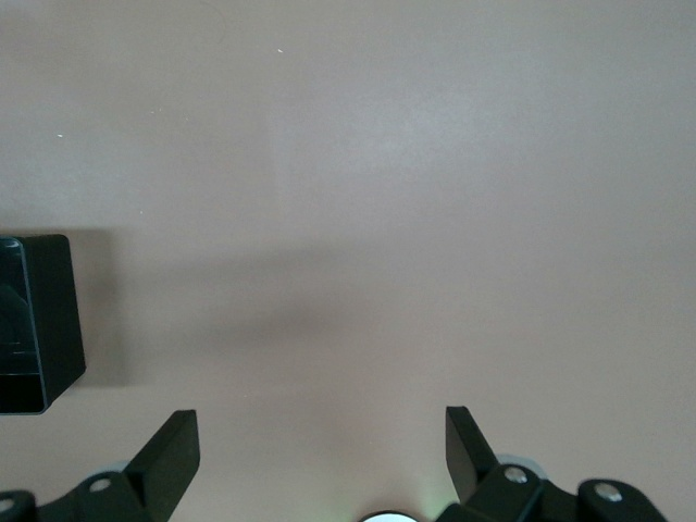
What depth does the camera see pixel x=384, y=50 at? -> Estimated at 56.4 cm.
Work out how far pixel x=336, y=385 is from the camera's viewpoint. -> Roughly 65.2 cm from the viewpoint.
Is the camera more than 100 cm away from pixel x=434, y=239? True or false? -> False.
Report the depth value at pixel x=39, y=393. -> Pixel x=39, y=393 sits about 58.7 cm away.
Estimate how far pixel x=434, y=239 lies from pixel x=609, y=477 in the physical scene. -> Around 49.2 cm, point to point.
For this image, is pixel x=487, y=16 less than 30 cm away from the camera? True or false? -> False.
